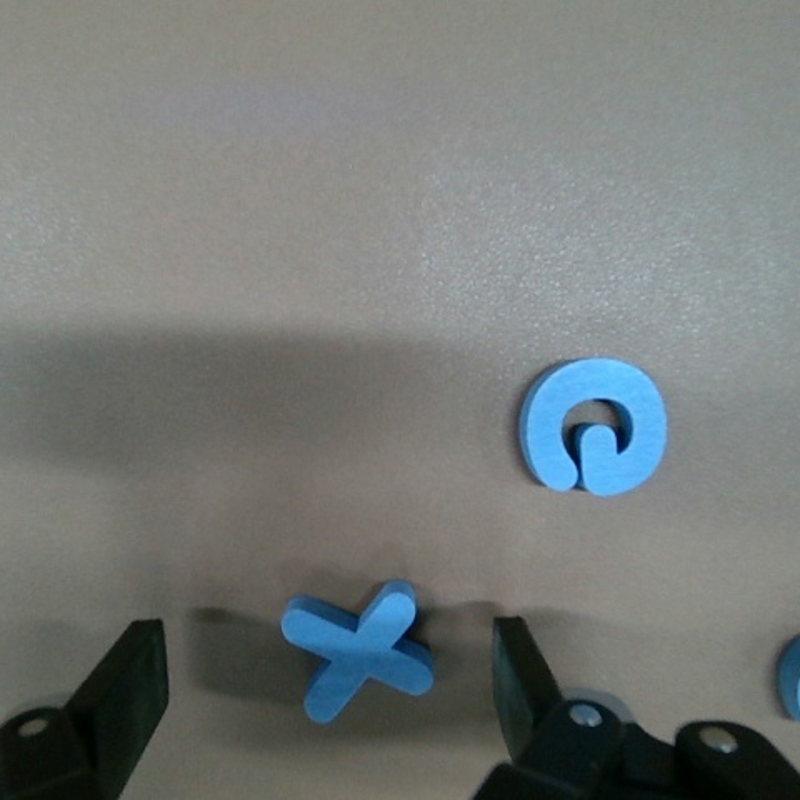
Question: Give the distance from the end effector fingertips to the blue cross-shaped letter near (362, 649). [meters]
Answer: 0.019 meters

